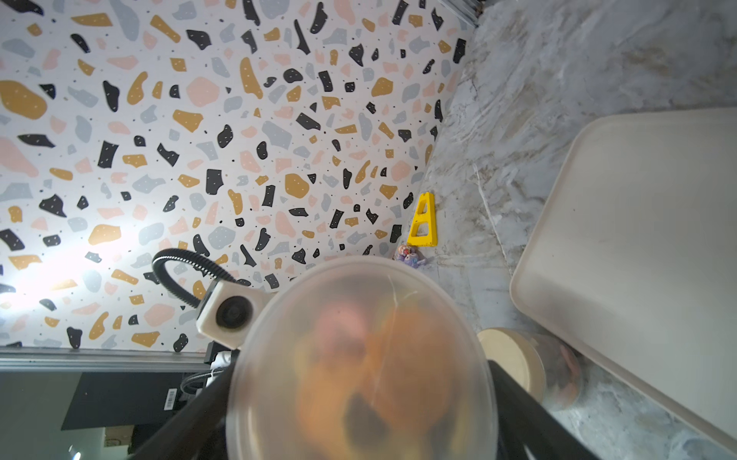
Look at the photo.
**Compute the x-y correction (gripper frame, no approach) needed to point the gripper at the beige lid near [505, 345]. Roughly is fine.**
In the tool frame, pointing the fingers straight at the beige lid near [505, 345] calls for a shift of 0.16 m right and 0.15 m down.

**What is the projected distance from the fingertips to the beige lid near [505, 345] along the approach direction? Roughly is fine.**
Moving straight along its axis, the tool tip reaches the level of the beige lid near [505, 345] after 0.14 m.

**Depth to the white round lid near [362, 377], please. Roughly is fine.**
The range from the camera to the white round lid near [362, 377] is 0.09 m.

